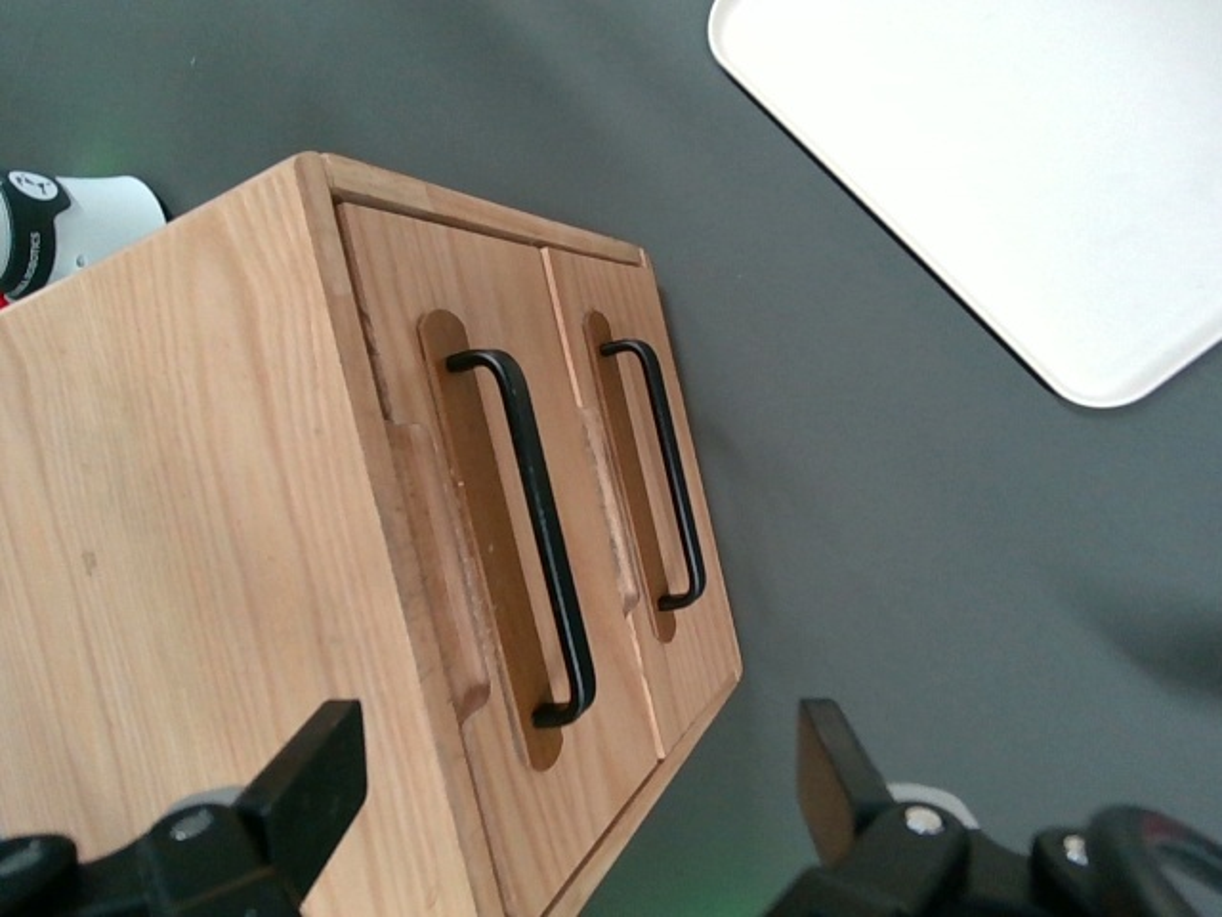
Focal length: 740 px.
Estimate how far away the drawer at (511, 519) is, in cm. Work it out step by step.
Actual span ≈ 30.3 cm
Opposite edges: (442, 226), (590, 849)
Apparent span = √((590 − 442)² + (849 − 226)²) = 640 px
Distance from the camera = focal length × actual span ÷ apparent span = 740 × 30.3 ÷ 640 = 35.0 cm
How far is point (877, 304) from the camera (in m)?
0.51
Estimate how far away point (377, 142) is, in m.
0.66
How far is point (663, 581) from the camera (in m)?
0.47
